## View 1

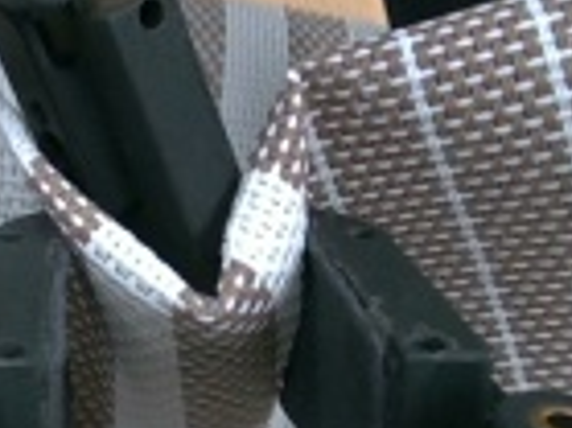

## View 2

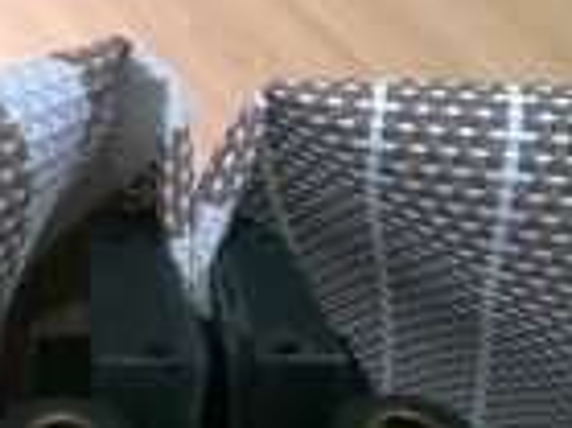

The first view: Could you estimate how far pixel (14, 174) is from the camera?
about 9.6 cm
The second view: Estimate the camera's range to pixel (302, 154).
about 10.8 cm
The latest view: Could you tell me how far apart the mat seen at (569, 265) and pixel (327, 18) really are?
about 27.5 cm
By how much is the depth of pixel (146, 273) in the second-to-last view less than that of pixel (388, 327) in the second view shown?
3.2 cm
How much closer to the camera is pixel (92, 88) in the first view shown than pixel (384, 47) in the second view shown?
27.7 cm
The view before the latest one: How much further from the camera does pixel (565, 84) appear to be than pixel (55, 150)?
about 2.1 cm
